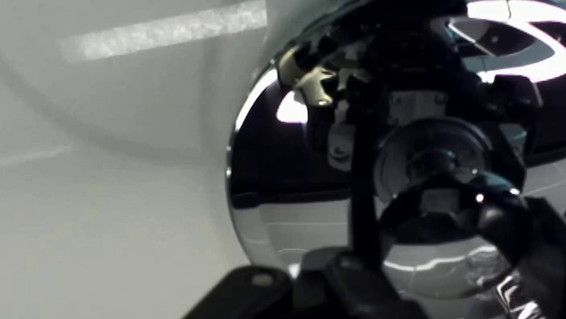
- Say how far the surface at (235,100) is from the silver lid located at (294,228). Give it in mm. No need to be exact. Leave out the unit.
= 47
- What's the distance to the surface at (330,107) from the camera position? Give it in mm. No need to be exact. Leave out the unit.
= 168
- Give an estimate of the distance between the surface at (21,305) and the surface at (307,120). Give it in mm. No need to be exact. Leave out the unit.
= 155
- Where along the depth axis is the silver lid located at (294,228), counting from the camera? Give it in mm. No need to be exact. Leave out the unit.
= 187
